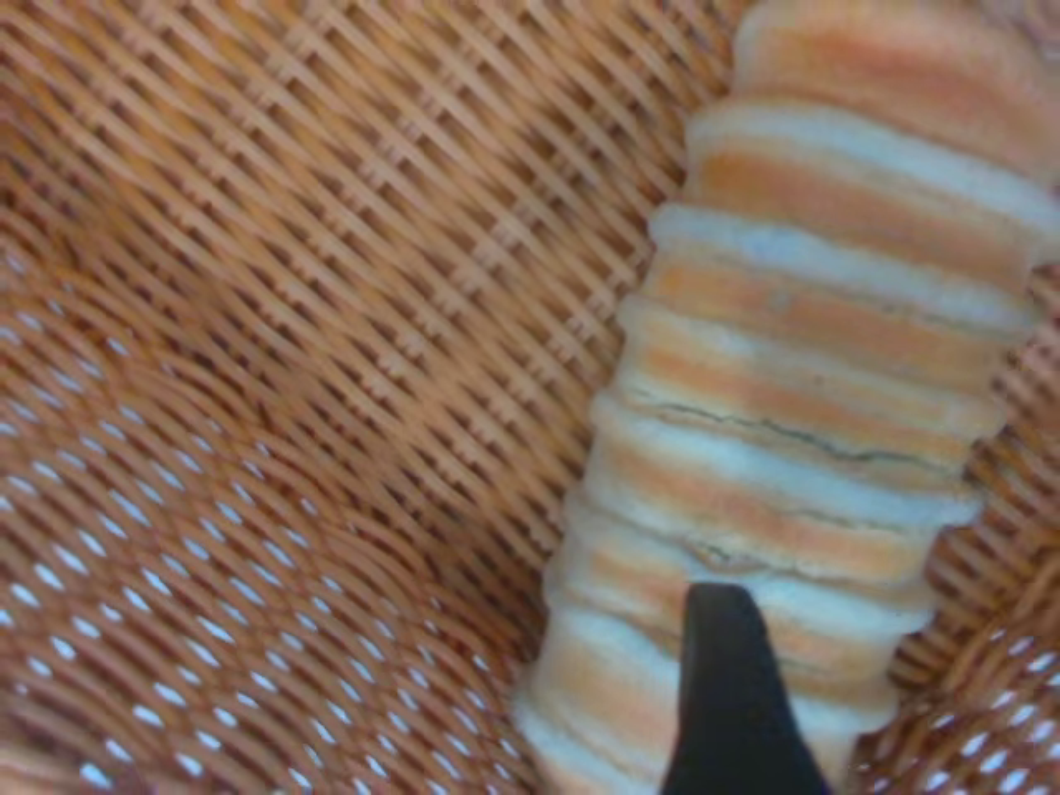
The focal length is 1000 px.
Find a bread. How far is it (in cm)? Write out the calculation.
Pixel: (812, 381)
Edges: (622, 357), (964, 466)
Apparent span = √((964 - 622)² + (466 - 357)²) = 359 px
Real span ≈ 5.5 cm
Depth = focal length · real span / apparent span = 1000 · 5.5 / 359 = 15.3 cm
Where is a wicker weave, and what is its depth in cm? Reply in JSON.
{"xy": [300, 332], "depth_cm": 19.6}
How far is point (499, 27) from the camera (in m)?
0.186
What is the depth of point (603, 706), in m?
0.167
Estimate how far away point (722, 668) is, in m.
0.102
